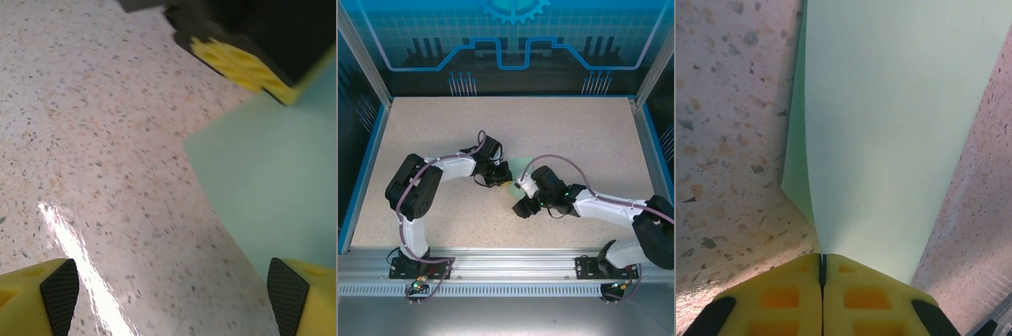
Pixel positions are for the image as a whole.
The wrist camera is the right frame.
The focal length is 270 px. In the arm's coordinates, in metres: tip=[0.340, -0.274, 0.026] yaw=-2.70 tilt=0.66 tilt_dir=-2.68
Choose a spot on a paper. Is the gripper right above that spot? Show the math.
Paper: pixel (896, 119)
Spot straight below the gripper: (799, 243)
Error right in the picture ≈ 0.045 m
Error up in the picture ≈ 0.042 m
Picture right, in the arm's axes = (cos(yaw), sin(yaw)) = (cos(-2.70), sin(-2.70)) = (-0.904, -0.427)
Picture up, in the arm's axes = (-sin(yaw), cos(yaw)) = (0.427, -0.904)
Move = error right · picture right + error up · picture up = 0.045 · (-0.904, -0.427) + 0.042 · (0.427, -0.904) = (-0.023, -0.057) m
New position = tip + move = (0.340, -0.274) + (-0.023, -0.057) = (0.317, -0.331) m
Length of the move = √((-0.023)² + (-0.057)²) = 0.061 m
Lined up (within 0.02 m)? 0.061 ≥ 0.02, so no
